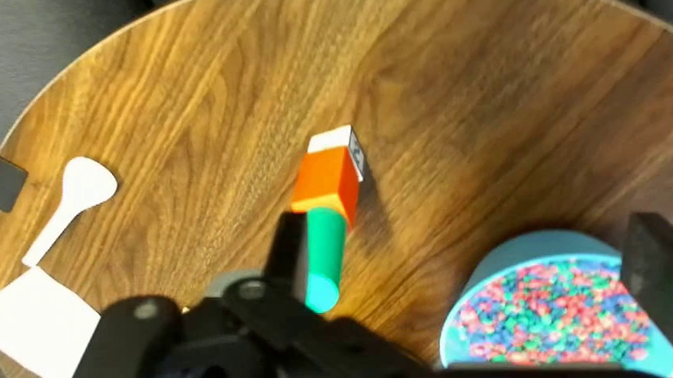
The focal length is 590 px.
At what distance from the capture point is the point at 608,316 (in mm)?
441

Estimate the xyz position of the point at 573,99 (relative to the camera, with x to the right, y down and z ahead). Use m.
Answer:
(0.157, -0.059, 0.383)

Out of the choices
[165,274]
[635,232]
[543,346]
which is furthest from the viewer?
[165,274]

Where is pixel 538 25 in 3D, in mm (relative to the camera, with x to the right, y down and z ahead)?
(126, -101, 358)

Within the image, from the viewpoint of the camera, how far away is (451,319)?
421 mm

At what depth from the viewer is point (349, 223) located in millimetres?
347

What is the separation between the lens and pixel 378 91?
394 millimetres

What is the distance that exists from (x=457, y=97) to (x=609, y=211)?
0.489 ft

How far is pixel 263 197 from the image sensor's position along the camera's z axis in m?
0.453

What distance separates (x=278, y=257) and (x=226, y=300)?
0.019 meters

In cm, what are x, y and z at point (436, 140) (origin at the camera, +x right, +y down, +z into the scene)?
(7.0, -3.4, 41.0)

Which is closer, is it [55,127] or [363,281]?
[55,127]

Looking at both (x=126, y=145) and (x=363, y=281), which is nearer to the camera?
(x=126, y=145)

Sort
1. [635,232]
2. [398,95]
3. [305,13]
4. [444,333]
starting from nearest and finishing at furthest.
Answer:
[635,232]
[305,13]
[398,95]
[444,333]

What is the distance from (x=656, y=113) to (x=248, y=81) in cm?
27.4

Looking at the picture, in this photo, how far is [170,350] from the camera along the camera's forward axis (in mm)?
106

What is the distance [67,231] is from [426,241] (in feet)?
0.962

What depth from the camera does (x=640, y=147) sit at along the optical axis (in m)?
0.397

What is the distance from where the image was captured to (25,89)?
3.815 ft

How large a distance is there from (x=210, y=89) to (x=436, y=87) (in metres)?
0.155

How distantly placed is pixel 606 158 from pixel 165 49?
1.020 feet

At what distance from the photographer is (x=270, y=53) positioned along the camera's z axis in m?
0.386

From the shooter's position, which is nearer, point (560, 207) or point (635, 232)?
point (635, 232)
